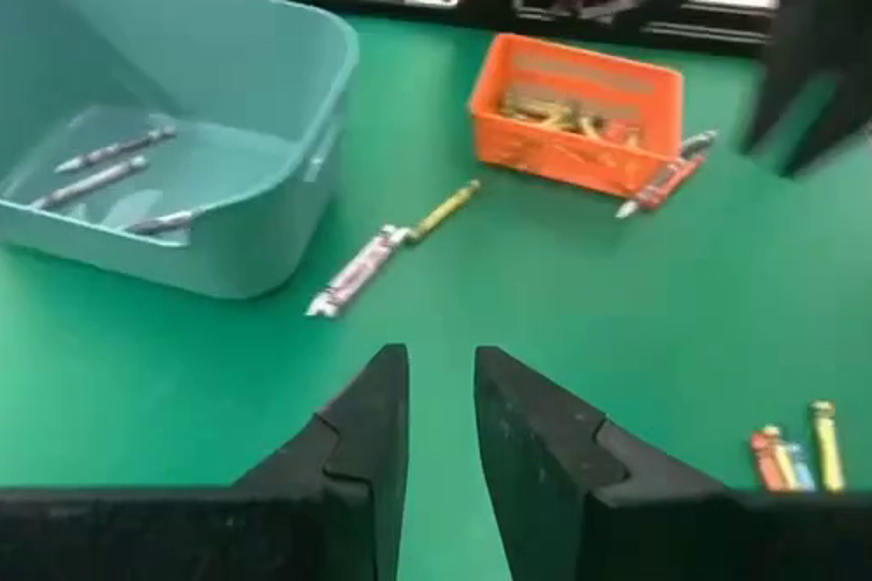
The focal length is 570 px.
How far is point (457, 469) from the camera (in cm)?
32.3
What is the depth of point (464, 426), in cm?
33.7
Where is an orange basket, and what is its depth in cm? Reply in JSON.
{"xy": [625, 90], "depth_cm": 47.6}
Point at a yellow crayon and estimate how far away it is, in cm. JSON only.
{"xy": [459, 198], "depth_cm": 43.5}
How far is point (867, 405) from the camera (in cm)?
35.4
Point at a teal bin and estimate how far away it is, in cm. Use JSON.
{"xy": [69, 56], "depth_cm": 44.3}
